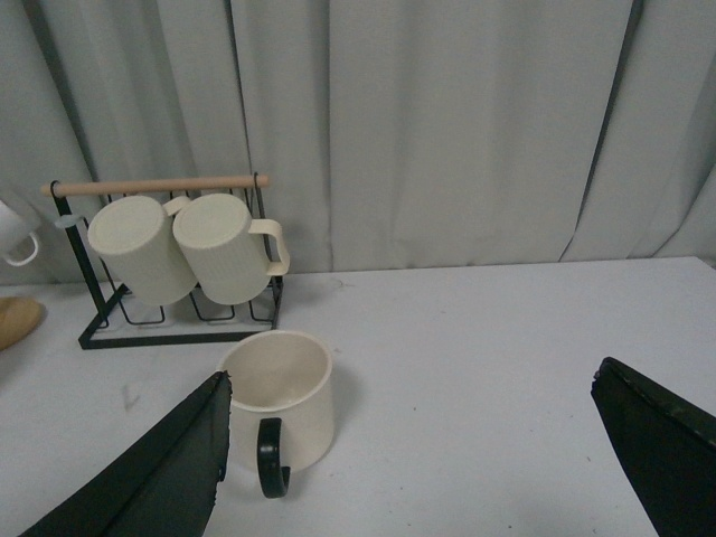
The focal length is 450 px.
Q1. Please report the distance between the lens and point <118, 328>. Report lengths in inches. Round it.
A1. 21 in.

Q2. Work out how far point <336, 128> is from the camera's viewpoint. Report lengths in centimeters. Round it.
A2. 52 cm.

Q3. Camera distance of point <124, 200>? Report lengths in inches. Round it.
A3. 18 in.

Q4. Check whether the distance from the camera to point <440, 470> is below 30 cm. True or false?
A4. False.

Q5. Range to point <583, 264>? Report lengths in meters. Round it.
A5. 0.66 m.

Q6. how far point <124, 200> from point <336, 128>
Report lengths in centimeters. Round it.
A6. 24 cm.

